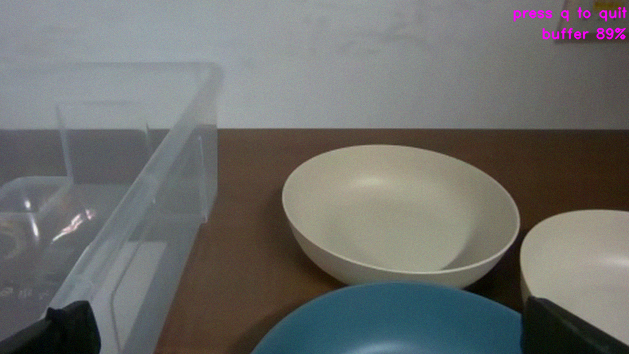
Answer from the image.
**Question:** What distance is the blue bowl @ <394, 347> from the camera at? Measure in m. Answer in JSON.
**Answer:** {"result_m": 0.281}

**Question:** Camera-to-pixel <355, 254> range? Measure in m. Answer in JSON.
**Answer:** {"result_m": 0.377}

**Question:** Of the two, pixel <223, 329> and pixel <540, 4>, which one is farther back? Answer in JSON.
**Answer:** {"result": "pixel <540, 4>"}

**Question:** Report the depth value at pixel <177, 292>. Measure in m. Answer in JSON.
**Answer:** {"result_m": 0.335}

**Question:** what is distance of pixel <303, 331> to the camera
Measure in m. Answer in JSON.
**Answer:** {"result_m": 0.261}

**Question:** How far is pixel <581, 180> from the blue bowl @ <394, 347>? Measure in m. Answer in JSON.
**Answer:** {"result_m": 0.355}

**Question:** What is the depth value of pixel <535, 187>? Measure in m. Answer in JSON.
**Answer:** {"result_m": 0.485}

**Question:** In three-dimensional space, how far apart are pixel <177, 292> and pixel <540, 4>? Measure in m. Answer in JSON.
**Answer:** {"result_m": 0.546}

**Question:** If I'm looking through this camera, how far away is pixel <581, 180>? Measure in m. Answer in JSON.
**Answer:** {"result_m": 0.499}

